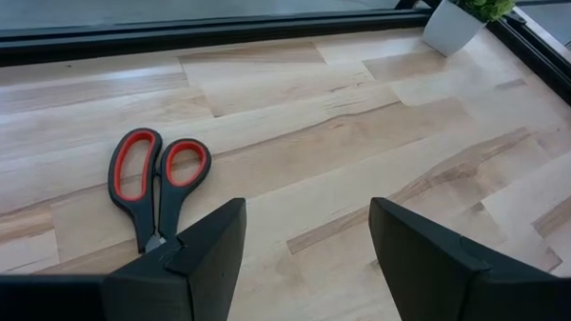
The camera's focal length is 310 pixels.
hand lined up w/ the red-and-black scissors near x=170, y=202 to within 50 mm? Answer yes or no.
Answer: No.
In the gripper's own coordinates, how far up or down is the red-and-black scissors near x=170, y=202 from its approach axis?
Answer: Down: 56 mm.
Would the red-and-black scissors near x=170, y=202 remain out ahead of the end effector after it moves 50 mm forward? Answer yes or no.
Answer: Yes.
